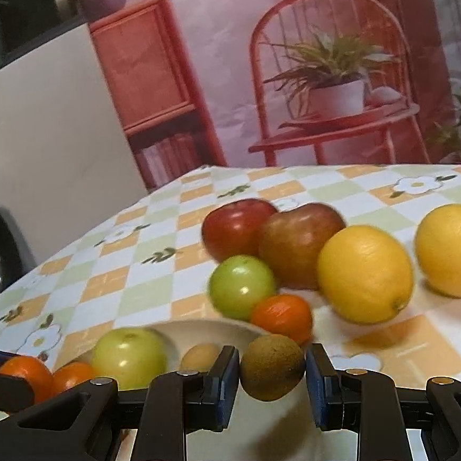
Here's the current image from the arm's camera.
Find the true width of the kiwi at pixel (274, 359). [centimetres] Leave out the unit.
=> 2
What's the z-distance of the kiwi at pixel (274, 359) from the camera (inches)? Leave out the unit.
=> 5
